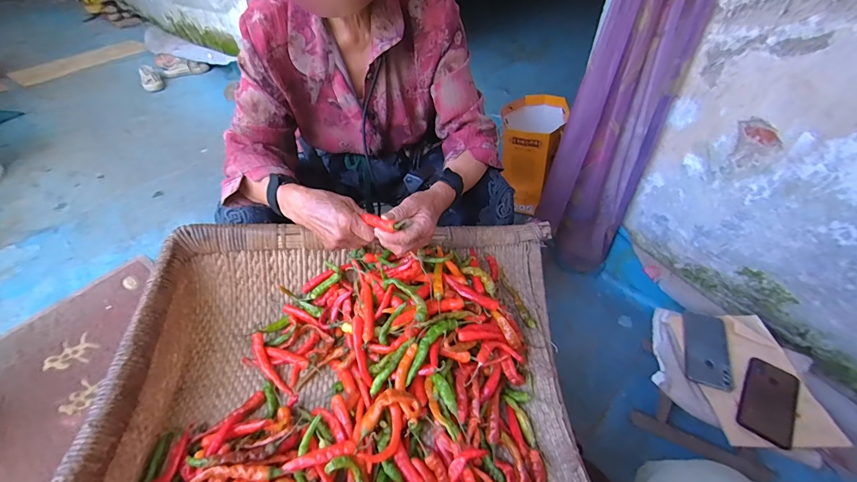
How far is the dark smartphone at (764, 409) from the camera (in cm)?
67.6
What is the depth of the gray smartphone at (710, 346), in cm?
74.9
